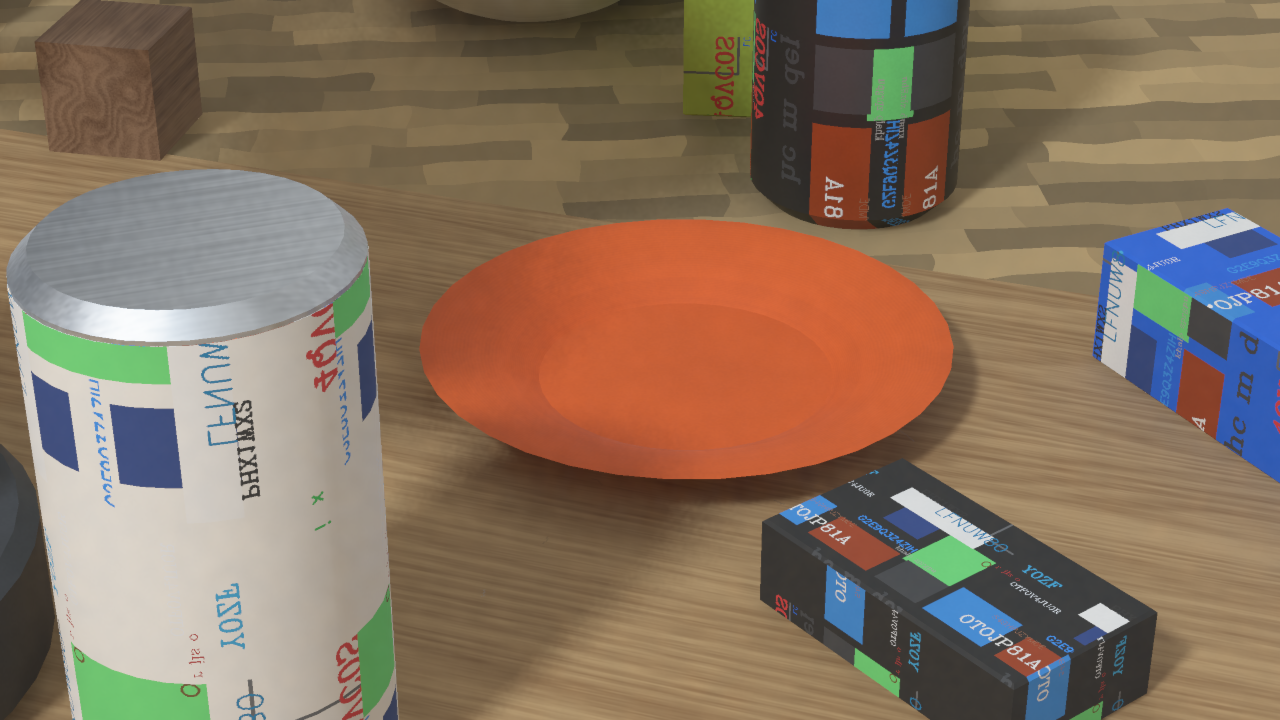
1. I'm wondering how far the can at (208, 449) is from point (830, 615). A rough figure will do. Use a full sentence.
A string stretched from point (830, 615) to the can at (208, 449) would measure 162 mm.
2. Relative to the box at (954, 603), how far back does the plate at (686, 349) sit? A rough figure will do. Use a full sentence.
The additional distance from the camera to the plate at (686, 349), beyond the box at (954, 603), is 135 mm.
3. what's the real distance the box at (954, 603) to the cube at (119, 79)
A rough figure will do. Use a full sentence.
As the crow flies, the box at (954, 603) to the cube at (119, 79) is 361 mm.
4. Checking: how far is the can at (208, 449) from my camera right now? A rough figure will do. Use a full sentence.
Along the camera's viewing axis, the can at (208, 449) is 419 mm out.
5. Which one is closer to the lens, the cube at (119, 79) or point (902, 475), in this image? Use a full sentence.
Comparing the cube at (119, 79) with point (902, 475), the nearer to the camera is point (902, 475).
